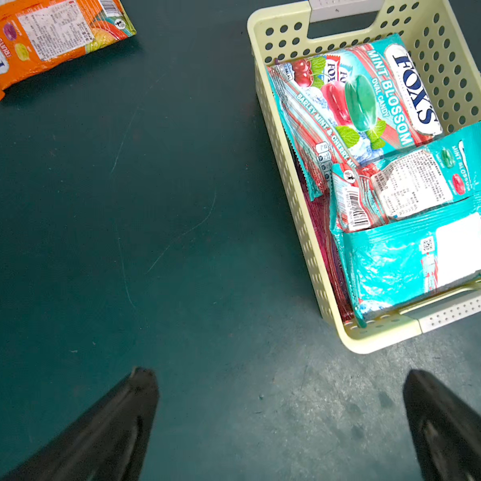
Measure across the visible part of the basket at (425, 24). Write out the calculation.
True size ≈ 29.1 cm
Edges: (347, 32), (452, 321)
Size in pixels = √((452 - 347)² + (321 - 32)²) = 307 px
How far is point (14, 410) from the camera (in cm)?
24.3
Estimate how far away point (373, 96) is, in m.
0.260
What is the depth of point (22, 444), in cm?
23.9
